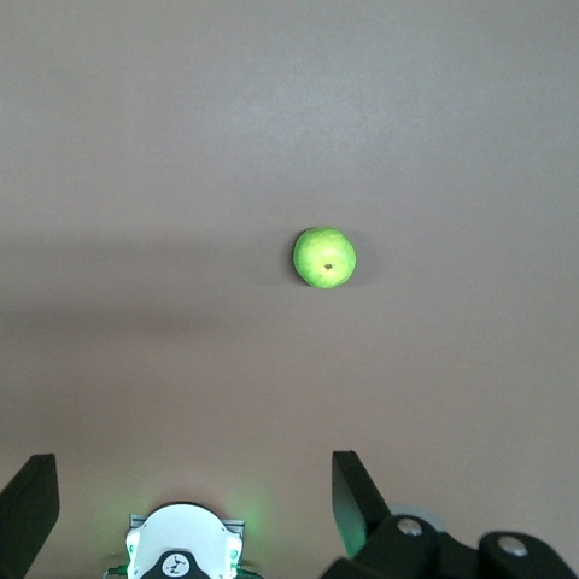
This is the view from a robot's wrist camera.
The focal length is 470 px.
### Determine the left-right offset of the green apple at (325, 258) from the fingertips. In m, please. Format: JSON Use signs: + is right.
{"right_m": 0.137}

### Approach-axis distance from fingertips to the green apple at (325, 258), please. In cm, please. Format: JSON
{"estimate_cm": 42.0}

